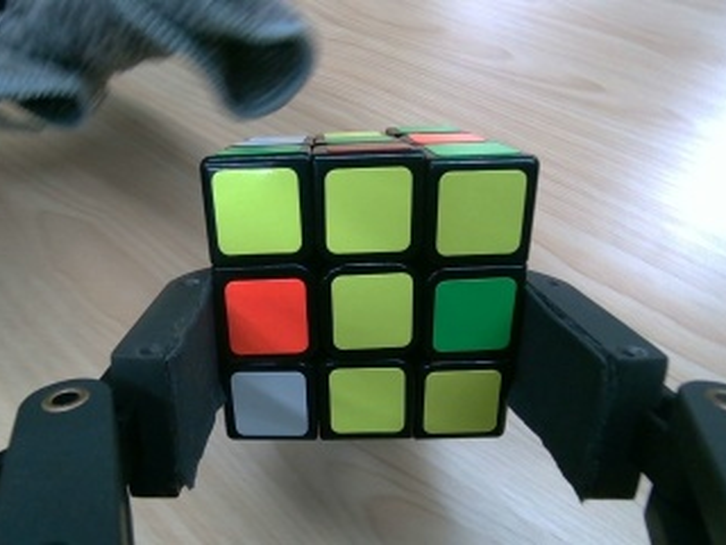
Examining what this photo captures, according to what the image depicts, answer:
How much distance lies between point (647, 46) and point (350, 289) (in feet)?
0.911

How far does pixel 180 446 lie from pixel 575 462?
5.8cm

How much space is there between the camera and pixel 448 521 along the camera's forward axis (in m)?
0.136

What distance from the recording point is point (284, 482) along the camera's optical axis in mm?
140

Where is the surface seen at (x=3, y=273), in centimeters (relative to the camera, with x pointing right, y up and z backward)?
(-14.0, 0.0, -18.0)

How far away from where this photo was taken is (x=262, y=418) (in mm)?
92

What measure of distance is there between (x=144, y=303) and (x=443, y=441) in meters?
0.113

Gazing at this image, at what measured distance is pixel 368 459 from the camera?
145 millimetres

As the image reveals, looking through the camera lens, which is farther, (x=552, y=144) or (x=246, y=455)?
(x=552, y=144)

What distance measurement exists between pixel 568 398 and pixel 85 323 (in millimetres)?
159

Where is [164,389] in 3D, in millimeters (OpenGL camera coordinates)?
(-27, -16, -64)

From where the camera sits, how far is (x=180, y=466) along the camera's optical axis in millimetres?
67

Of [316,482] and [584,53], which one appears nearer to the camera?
[316,482]

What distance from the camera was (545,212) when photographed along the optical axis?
20.4 centimetres

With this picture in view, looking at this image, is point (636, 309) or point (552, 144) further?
point (552, 144)

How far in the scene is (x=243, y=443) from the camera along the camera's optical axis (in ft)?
0.479

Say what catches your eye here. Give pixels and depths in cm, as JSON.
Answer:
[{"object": "cube", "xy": [366, 296], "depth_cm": 8.4}]

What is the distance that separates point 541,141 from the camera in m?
0.230
